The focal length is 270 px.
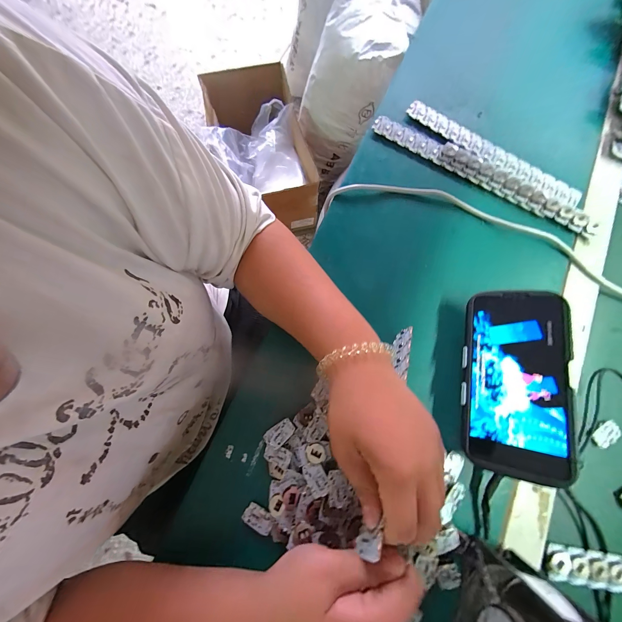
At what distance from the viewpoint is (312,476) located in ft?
0.830

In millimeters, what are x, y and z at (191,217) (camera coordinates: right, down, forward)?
(-89, -69, 202)

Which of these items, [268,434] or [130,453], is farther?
[268,434]

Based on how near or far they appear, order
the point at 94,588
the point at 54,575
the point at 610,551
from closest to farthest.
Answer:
the point at 54,575
the point at 94,588
the point at 610,551

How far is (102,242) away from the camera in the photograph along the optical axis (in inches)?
6.29

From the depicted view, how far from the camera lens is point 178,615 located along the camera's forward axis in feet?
0.663

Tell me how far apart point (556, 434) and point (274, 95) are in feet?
4.021

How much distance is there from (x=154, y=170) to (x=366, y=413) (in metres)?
0.209

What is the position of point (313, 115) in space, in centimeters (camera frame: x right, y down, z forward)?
(1.0, -68.0, 94.3)

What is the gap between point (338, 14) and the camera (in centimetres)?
76.6

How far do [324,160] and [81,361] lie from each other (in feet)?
3.587

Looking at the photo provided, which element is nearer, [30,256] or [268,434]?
[30,256]

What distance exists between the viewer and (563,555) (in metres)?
0.268

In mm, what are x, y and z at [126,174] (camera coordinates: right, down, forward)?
(-104, -77, 154)

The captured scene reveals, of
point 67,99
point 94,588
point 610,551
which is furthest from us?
point 610,551

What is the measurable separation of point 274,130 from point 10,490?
1.115 metres

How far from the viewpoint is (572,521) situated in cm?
28.1

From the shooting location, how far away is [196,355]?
0.851 ft

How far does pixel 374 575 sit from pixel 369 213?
13.81 inches

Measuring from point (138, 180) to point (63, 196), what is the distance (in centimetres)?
3.8

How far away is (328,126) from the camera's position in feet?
3.029

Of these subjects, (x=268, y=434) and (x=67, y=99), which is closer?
(x=67, y=99)

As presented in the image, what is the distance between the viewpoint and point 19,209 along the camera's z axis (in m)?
0.127
